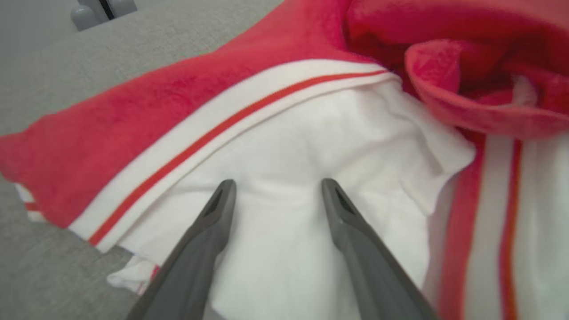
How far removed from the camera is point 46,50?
13.1cm

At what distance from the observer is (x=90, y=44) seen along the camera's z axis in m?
0.141

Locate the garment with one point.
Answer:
[186,110]

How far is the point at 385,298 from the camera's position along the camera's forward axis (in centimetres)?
5.7

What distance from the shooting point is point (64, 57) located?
0.132 m

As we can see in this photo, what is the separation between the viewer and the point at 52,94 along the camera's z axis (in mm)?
117

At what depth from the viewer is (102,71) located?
0.420 feet

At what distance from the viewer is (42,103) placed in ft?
0.373
